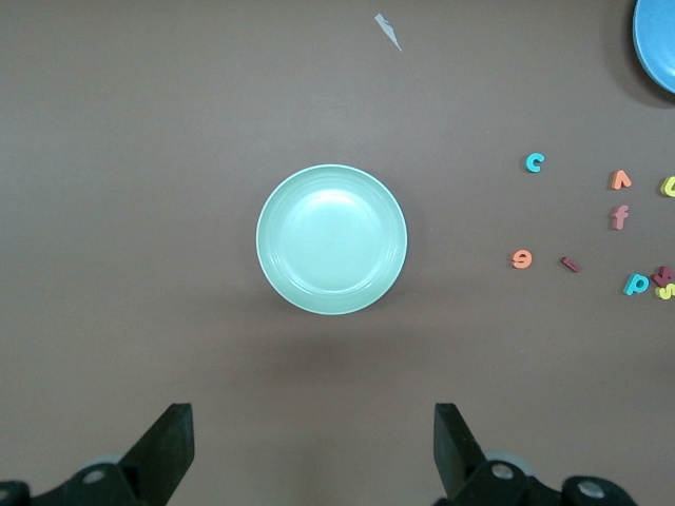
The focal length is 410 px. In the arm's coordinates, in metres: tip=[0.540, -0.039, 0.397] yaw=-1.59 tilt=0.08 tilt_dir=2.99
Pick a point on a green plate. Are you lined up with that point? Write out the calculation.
Green plate: pixel (330, 238)
Spot straight below the gripper: (336, 254)
Offset right in the picture ≈ -0.007 m
Offset up in the picture ≈ 0.022 m
Picture right, in the arm's axes = (cos(yaw), sin(yaw)) = (cos(-1.59), sin(-1.59)) = (-0.019, -1.000)
Picture up, in the arm's axes = (-sin(yaw), cos(yaw)) = (1.000, -0.019)
Move = offset right · picture right + offset up · picture up = -0.007 · (-0.019, -1.000) + 0.022 · (1.000, -0.019) = (0.022, 0.007) m
Goal = tip + move = (0.540, -0.039) + (0.022, 0.007) = (0.562, -0.032) m
Distance to move = √(0.022² + 0.007²) = 0.023 m
Lined up (within 0.02 m)? 0.023 ≥ 0.02, so no
